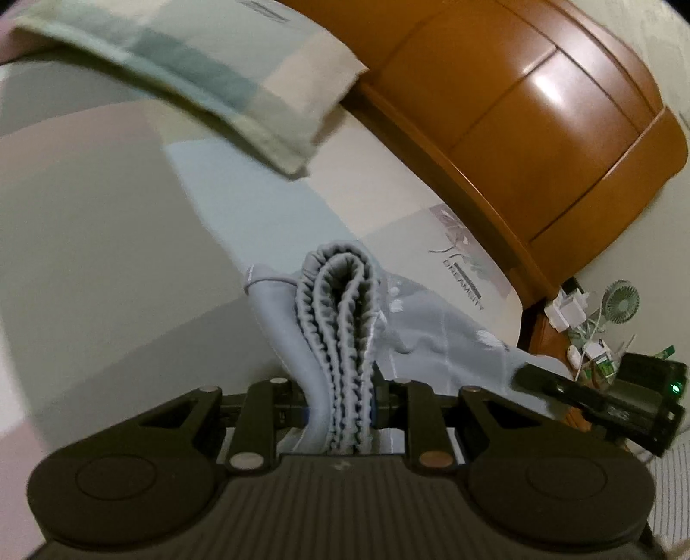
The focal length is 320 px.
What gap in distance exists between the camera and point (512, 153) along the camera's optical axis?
53.7 centimetres

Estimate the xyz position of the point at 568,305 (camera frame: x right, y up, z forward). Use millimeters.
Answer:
(485, -32, 560)

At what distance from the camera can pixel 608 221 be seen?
467mm

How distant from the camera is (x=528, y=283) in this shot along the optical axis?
601mm

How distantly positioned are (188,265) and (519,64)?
0.707m

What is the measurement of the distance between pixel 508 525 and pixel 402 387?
0.069m

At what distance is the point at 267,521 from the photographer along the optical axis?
0.041 m

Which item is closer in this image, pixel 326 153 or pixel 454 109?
pixel 326 153

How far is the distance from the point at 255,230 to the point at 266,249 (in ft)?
0.081

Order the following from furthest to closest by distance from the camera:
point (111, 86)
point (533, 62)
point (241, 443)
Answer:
point (533, 62) → point (111, 86) → point (241, 443)

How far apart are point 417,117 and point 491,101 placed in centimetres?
17.0

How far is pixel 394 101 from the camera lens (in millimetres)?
625

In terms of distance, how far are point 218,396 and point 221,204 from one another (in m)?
0.271

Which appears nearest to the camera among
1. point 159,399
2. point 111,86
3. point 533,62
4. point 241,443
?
point 241,443

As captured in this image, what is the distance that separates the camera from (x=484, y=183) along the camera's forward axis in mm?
587

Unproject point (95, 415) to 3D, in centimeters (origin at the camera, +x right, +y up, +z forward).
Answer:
(-16.9, -8.6, 15.9)

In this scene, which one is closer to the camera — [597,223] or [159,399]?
[159,399]

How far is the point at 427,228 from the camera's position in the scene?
1.662ft

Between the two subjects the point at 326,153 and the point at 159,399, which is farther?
the point at 326,153

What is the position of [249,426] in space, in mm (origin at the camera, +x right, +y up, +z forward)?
(-24, -35, 75)

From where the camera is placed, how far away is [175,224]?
0.274 m

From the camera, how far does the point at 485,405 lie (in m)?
0.086

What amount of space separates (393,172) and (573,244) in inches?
15.63
